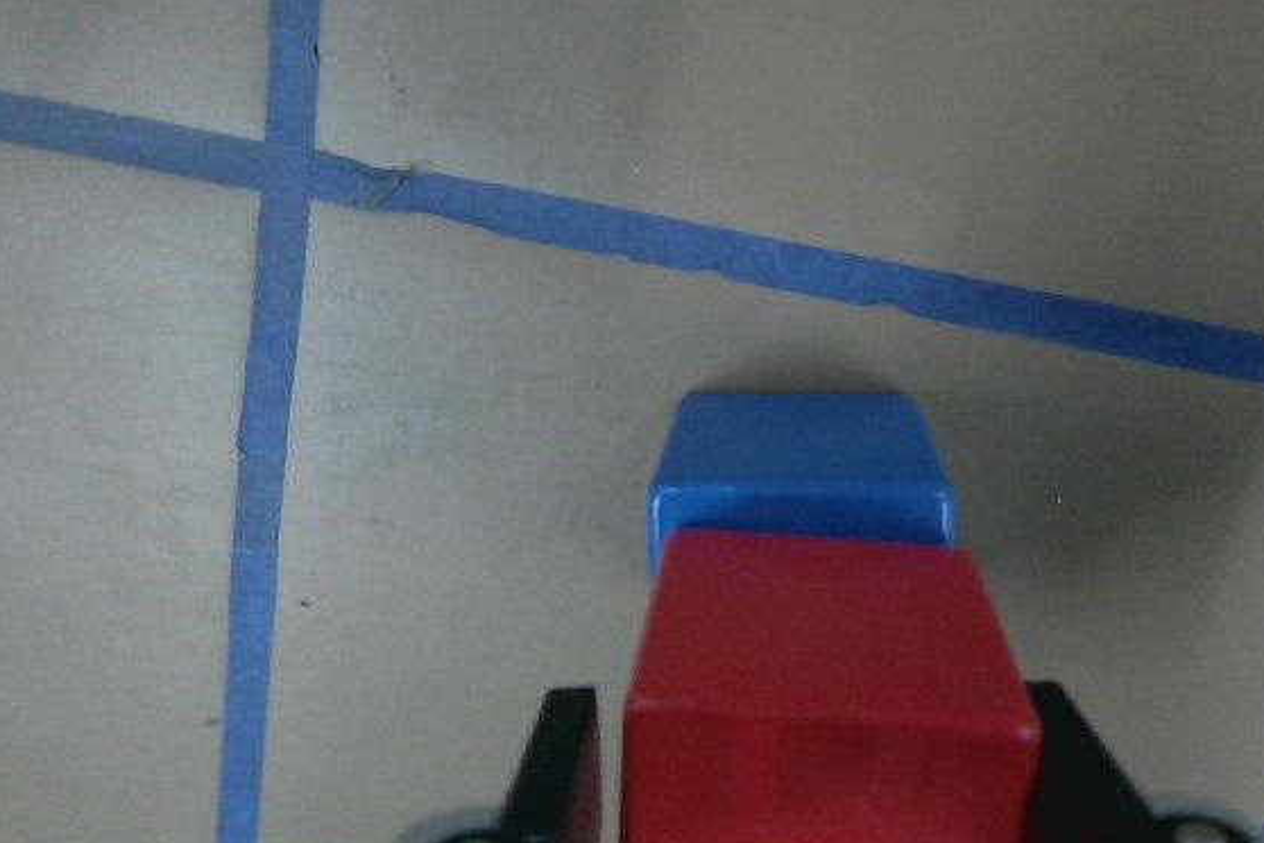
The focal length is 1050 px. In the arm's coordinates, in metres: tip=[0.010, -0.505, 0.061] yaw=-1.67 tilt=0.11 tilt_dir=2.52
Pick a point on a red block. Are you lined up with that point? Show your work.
Red block: pixel (821, 701)
Where the gripper would land: (800, 737)
Offset right in the picture: about 0.002 m
Offset up in the picture: about 0.020 m
Picture right, in the arm's axes = (cos(yaw), sin(yaw)) = (cos(-1.67), sin(-1.67)) = (-0.099, -0.995)
Picture up, in the arm's axes = (-sin(yaw), cos(yaw)) = (0.995, -0.099)
Move = offset right * picture right + offset up * picture up = 0.002 * (-0.099, -0.995) + 0.020 * (0.995, -0.099) = (0.020, -0.004) m
Target = tip + move = (0.010, -0.505) + (0.020, -0.004) = (0.030, -0.509) m
Distance to move = sqrt(0.020^2 + (-0.004)^2) = 0.02040 m
Lined up (within 0.02 m)? 0.02040 >= 0.02, so no
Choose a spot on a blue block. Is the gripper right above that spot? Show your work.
Blue block: pixel (798, 470)
Where the gripper would land: (800, 737)
Offset right in the picture: about 0.001 m
Offset up in the picture: about 0.035 m
Picture right, in the arm's axes = (cos(yaw), sin(yaw)) = (cos(-1.67), sin(-1.67)) = (-0.099, -0.995)
Picture up, in the arm's axes = (-sin(yaw), cos(yaw)) = (0.995, -0.099)
Move = offset right * picture right + offset up * picture up = 0.001 * (-0.099, -0.995) + 0.035 * (0.995, -0.099) = (0.035, -0.004) m
Target = tip + move = (0.010, -0.505) + (0.035, -0.004) = (0.045, -0.509) m
Distance to move = sqrt(0.035^2 + (-0.004)^2) = 0.035 m
Lined up (within 0.02 m)? 0.035 >= 0.02, so no
